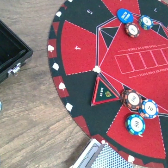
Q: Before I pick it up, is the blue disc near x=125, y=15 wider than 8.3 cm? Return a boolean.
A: false
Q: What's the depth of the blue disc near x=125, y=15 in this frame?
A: 47.0 cm
